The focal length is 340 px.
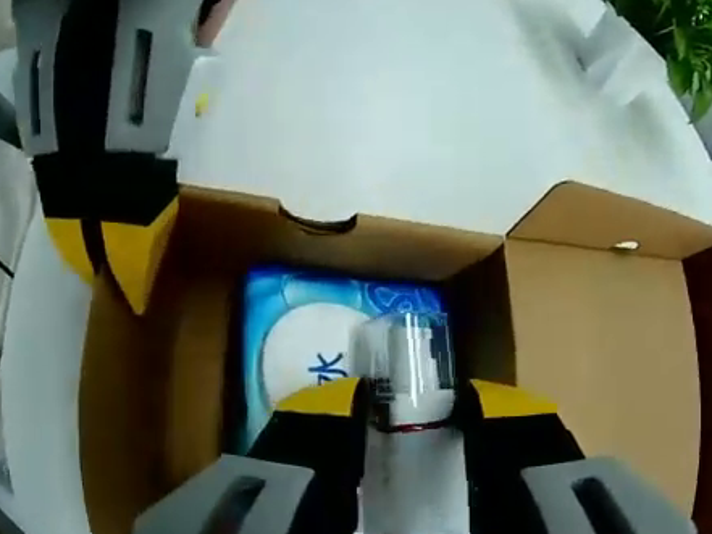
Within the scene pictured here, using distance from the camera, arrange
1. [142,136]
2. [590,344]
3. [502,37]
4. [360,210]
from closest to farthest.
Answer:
[142,136] < [590,344] < [360,210] < [502,37]

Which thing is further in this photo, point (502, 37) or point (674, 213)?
point (502, 37)

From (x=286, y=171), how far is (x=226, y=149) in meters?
0.049

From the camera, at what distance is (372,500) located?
0.100 meters

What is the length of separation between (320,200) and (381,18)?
0.844ft

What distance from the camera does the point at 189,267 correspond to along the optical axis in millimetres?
182

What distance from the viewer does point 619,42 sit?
0.309 m

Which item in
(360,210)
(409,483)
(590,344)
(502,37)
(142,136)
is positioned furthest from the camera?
(502,37)

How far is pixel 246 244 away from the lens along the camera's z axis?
0.141 meters

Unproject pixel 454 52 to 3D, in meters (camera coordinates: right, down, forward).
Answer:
(0.105, -0.241, 0.316)

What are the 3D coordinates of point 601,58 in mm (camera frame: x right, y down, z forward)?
(382, -326, 358)

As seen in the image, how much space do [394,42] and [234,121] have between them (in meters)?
0.194

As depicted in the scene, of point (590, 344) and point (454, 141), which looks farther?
point (454, 141)

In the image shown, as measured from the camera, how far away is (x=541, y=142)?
296 millimetres

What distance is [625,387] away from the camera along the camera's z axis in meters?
0.113

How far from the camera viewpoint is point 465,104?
0.940 ft

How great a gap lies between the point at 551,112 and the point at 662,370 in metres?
0.323

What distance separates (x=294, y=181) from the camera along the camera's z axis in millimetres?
223

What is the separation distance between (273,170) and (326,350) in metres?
0.142

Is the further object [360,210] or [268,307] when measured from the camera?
[360,210]

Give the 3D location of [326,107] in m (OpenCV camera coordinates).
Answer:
(-0.026, -0.126, 0.249)

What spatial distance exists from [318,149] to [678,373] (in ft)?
0.911

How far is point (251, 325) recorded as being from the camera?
0.451 feet
